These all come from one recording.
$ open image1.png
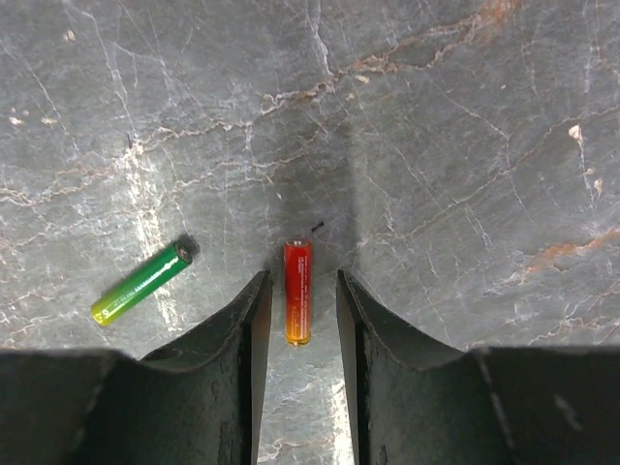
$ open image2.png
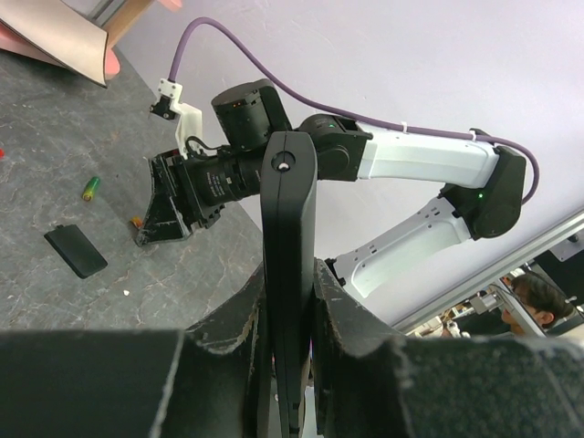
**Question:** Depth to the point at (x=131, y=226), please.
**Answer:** 46.0 cm

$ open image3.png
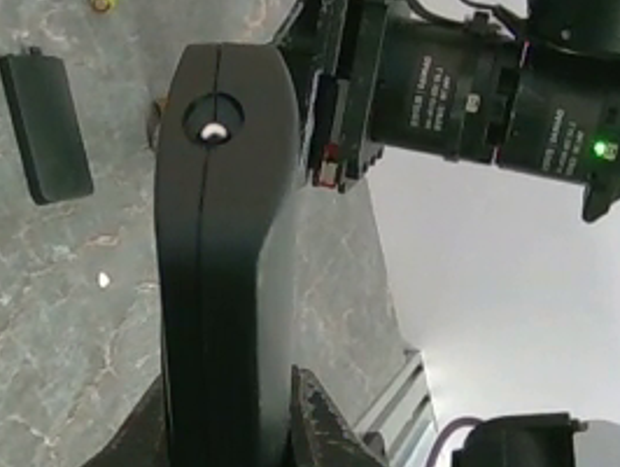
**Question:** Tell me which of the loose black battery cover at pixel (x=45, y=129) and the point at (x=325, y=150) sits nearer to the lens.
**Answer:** The loose black battery cover at pixel (x=45, y=129)

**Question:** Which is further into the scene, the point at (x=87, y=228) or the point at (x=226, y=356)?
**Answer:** The point at (x=87, y=228)

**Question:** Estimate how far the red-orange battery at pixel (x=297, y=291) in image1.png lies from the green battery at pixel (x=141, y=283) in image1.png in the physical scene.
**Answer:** 5.8 cm

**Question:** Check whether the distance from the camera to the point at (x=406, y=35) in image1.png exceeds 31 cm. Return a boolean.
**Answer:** False

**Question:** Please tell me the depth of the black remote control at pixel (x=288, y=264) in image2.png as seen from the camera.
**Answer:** 8.8 cm

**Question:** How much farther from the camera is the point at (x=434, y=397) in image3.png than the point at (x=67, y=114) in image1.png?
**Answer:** 73.5 cm

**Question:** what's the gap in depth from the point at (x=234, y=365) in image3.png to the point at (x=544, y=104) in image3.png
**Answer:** 29.8 cm

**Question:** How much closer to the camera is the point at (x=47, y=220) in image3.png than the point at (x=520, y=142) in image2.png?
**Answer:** 41.9 cm

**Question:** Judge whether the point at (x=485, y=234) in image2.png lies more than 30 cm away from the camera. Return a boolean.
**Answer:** True

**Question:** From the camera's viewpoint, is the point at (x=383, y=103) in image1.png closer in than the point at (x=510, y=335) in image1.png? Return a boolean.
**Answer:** True

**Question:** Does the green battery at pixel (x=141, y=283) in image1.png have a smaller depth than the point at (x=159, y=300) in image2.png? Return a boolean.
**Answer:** True

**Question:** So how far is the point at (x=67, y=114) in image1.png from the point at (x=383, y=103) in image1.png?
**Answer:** 11.0 cm

